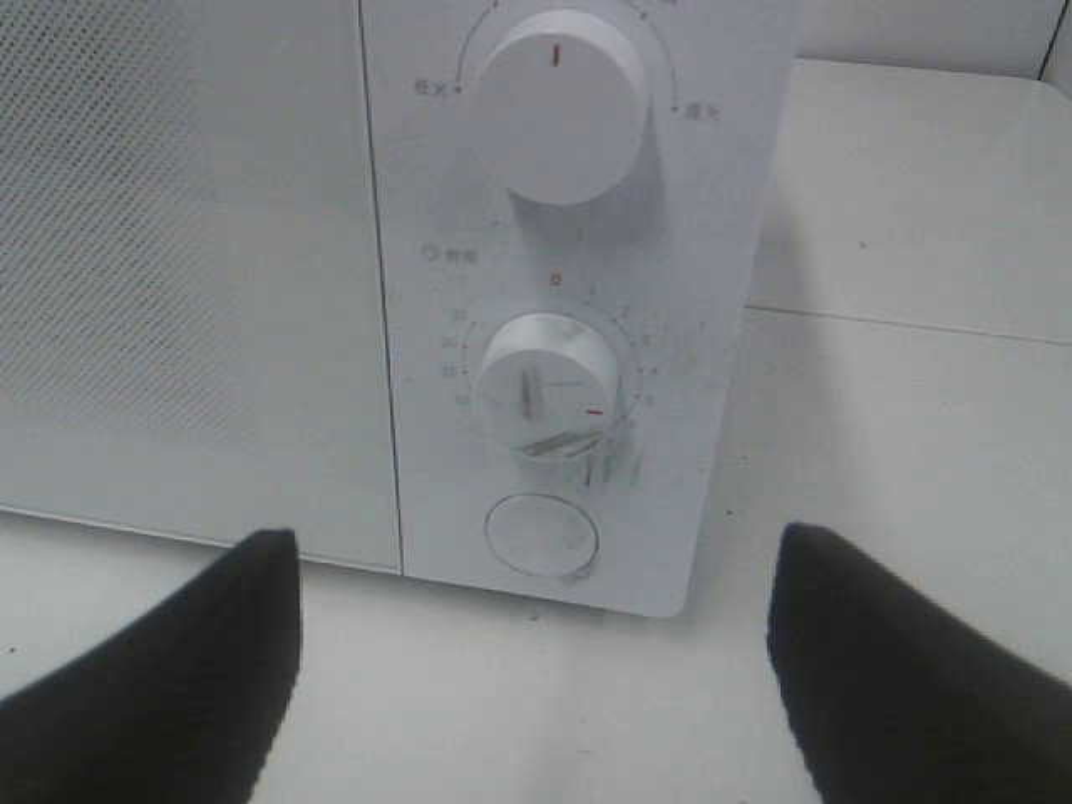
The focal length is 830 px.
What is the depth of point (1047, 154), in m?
0.747
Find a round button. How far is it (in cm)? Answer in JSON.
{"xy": [541, 538], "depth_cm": 26.0}
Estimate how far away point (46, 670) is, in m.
0.264
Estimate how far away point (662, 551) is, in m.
0.255
